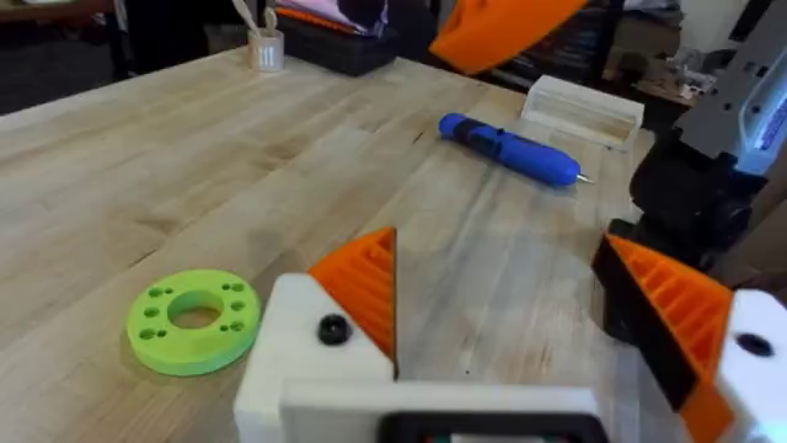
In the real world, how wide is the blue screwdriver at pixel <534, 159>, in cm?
4.3
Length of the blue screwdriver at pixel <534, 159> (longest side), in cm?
22.5
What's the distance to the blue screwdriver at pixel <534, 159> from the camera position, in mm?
578
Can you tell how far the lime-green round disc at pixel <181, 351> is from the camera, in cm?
28.9
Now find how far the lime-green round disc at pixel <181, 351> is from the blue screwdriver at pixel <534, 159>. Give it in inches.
18.2
